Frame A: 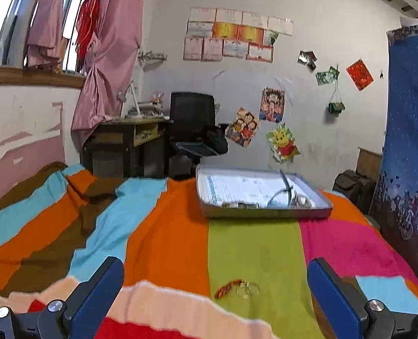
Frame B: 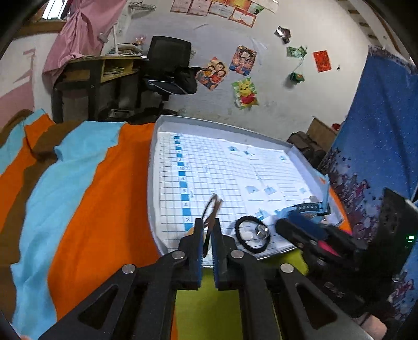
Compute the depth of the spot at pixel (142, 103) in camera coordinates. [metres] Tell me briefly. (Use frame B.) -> 1.65 m, roughly.
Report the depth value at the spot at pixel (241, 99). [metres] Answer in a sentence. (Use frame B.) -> I'd estimate 1.78 m.
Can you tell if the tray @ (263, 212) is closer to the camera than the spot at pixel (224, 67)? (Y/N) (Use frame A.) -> Y
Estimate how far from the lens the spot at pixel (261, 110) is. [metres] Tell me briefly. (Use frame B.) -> Depth: 1.88 m.
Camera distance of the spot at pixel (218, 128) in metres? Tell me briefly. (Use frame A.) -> 1.89 m from the camera.
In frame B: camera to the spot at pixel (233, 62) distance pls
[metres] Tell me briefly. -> Depth: 1.46 m.
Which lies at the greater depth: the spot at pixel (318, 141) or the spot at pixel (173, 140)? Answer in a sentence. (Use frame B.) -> The spot at pixel (318, 141) is further.
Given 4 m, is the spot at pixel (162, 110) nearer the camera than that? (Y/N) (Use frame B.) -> Y
